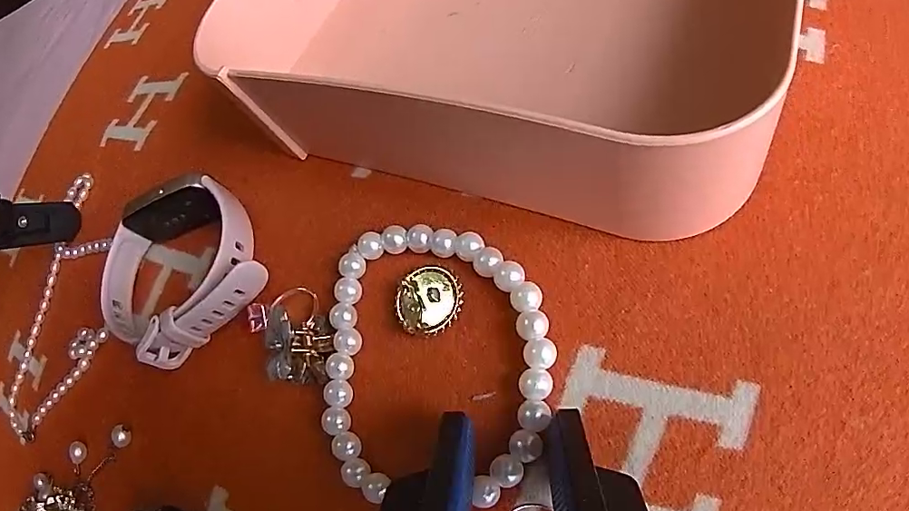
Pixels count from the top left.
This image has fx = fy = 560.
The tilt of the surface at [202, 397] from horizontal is 0°.
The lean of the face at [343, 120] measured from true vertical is 0°.
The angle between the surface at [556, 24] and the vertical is 90°.
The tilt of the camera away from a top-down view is 30°.
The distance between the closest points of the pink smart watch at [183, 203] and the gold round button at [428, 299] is 4.3 centimetres.
